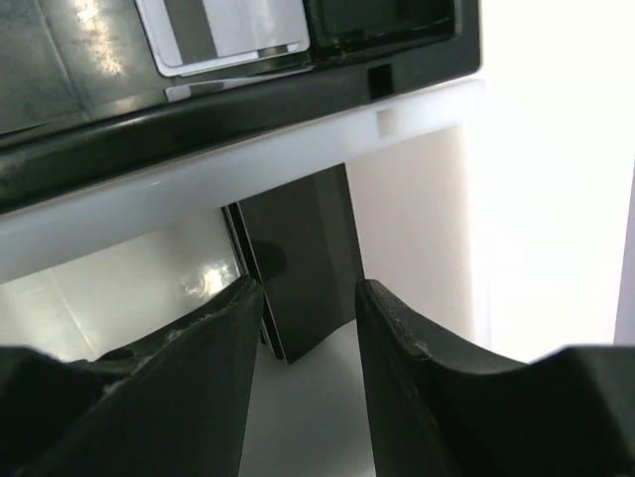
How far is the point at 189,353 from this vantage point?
74 millimetres

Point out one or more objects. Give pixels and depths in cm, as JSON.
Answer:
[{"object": "white tray", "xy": [417, 199], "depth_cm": 13.1}, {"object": "dark credit card", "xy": [303, 248], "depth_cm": 16.9}, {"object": "silver-grey card", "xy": [223, 30], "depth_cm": 13.5}]

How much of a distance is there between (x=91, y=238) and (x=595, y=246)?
0.361m

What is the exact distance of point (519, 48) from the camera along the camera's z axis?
0.212 meters

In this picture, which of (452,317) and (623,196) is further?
(623,196)

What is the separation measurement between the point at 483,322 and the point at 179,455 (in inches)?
4.08

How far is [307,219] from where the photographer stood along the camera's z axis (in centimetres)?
16.6

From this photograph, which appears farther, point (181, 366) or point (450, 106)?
point (450, 106)

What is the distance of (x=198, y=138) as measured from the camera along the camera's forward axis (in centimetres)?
7.5

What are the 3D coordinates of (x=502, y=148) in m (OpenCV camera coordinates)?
(0.110, -0.051, 0.228)

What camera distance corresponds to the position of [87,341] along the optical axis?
148 mm

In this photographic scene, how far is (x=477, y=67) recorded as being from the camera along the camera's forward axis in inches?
3.96

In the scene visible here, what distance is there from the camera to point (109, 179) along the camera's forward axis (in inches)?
2.81

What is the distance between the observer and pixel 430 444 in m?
0.064

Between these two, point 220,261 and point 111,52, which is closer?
point 111,52

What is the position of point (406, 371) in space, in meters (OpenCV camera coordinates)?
(0.018, 0.026, 0.076)

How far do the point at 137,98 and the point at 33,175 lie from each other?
75 millimetres

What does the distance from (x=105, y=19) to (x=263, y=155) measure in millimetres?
84
